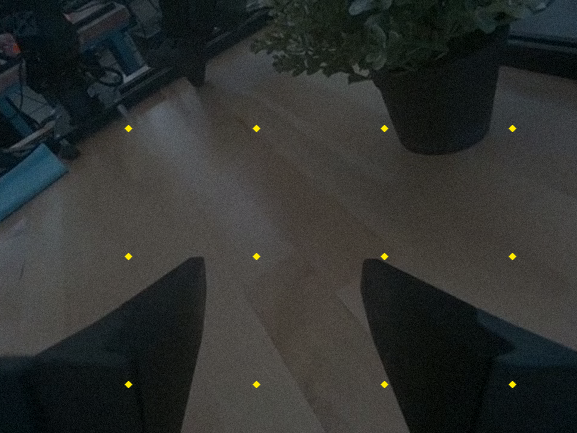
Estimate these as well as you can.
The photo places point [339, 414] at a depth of 7.5 inches.
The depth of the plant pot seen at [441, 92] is 9.7 inches.
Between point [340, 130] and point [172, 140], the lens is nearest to point [340, 130].
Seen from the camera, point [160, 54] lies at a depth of 18.6 inches.
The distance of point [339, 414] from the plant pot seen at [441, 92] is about 7.6 inches.
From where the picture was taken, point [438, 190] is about 10.7 inches away.
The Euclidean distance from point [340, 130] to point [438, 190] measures 4.8 inches.
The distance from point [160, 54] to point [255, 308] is 14.7 inches.
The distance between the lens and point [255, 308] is 9.9 inches.
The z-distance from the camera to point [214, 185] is 14.5 inches.
